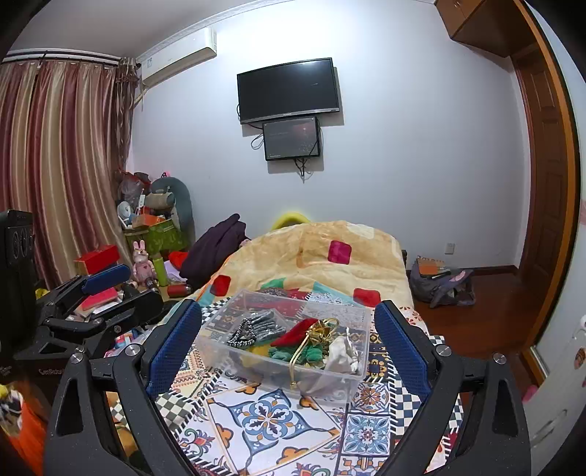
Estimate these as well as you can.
what is distance of the gold ribbon at 319,330 to the camera
Answer in a sentence.
That's 30 cm.
Does pixel 170,164 or pixel 377,271 sit farther from the camera? Answer in a sentence.
Pixel 170,164 is further away.
Would you say the bag at 440,286 is behind pixel 134,218, depth-wise, from the camera's view?
Nope
How far apart are the gold ribbon at 319,330 and pixel 156,116 in real space, point to point? Answer in a sentence.
The distance is about 235 cm.
How far away from the viewer does pixel 170,82 sit? Answer in a sentence.
I'd say 156 cm.
Guess how far pixel 291,192 is from the lens. Answer in a sentence.
I'd estimate 167 cm.
